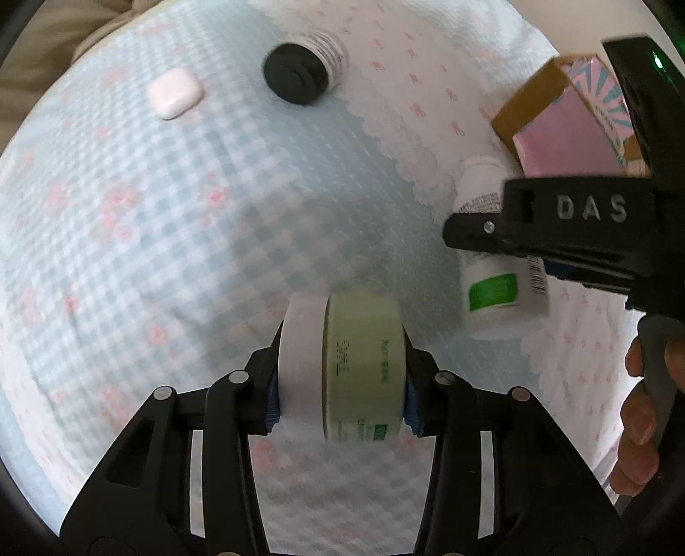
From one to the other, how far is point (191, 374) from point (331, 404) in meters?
0.119

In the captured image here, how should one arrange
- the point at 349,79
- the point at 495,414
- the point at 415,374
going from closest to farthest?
the point at 495,414, the point at 415,374, the point at 349,79

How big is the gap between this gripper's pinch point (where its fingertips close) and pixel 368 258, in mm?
62

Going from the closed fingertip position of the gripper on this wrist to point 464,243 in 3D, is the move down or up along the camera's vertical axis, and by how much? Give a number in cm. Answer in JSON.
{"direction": "up", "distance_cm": 4.6}

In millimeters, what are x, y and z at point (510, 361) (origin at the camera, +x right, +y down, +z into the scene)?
(137, 77, 171)

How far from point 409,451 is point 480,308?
121 millimetres

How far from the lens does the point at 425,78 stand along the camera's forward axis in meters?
0.218

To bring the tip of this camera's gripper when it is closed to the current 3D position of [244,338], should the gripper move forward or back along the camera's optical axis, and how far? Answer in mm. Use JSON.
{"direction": "forward", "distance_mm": 24}

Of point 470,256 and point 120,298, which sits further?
point 120,298

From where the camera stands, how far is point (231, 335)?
0.154m

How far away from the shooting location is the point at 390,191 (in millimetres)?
186

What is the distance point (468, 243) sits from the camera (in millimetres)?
118

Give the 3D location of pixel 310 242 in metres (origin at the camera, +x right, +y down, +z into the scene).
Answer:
(-0.021, -0.016, 0.172)

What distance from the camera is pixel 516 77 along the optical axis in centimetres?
25.1

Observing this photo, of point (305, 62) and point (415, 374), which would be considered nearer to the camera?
point (415, 374)

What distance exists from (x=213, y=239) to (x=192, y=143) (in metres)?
0.093

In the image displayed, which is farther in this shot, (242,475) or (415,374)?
(415,374)

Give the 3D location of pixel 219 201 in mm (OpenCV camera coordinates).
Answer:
(-88, -47, 170)

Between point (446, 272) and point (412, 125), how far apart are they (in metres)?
0.131

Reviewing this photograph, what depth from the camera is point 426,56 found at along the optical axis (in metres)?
0.229

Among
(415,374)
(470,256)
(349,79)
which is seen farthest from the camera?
(349,79)

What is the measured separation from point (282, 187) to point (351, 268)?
0.245 feet

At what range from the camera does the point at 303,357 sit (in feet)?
0.286

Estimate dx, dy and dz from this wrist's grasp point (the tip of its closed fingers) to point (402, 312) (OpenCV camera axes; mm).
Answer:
(40, -5, 39)

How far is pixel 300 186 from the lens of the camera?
0.588 ft

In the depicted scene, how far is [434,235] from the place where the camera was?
182 millimetres

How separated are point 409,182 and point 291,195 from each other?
0.291ft
